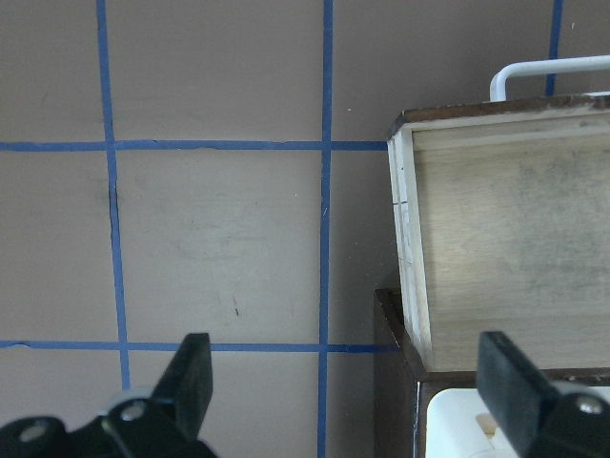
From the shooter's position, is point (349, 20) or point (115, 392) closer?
point (349, 20)

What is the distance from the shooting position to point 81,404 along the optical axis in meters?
0.546

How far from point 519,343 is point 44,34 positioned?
568 millimetres

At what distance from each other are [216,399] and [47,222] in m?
0.287

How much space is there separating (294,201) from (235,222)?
0.070m

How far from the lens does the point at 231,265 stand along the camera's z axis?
51.5cm

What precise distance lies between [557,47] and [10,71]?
0.590 meters

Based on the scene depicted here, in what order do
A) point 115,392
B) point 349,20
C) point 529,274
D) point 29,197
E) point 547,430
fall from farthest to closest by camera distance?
point 115,392 > point 29,197 > point 349,20 > point 529,274 > point 547,430

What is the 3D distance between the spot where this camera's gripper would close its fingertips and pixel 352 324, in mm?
375

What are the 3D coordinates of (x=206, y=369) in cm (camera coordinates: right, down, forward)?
(-3.3, 4.4, 13.7)

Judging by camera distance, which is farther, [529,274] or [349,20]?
[349,20]

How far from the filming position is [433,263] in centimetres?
39.0

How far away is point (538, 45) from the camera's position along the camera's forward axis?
0.473 metres

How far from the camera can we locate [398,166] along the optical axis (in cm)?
36.2

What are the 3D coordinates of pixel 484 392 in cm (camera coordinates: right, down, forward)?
(5.3, 5.1, 13.7)

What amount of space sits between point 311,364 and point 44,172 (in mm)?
377

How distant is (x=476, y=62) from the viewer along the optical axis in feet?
1.562

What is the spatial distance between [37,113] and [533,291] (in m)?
0.538

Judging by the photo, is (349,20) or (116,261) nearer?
(349,20)

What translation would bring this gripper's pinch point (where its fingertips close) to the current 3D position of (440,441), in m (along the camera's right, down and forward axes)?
(0.069, 0.096, 0.121)

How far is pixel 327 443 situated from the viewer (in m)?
0.550

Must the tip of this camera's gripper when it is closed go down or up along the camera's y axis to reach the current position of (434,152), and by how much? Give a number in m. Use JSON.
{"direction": "up", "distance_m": 0.105}

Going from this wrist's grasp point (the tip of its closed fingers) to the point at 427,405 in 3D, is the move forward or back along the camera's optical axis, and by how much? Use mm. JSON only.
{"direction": "forward", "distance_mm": 151}

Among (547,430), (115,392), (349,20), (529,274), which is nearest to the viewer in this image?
(547,430)

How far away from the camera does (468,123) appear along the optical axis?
1.076 ft

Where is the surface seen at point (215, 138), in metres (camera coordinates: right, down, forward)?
(-0.107, -0.098, 0.492)

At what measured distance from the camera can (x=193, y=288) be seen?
52.0 centimetres
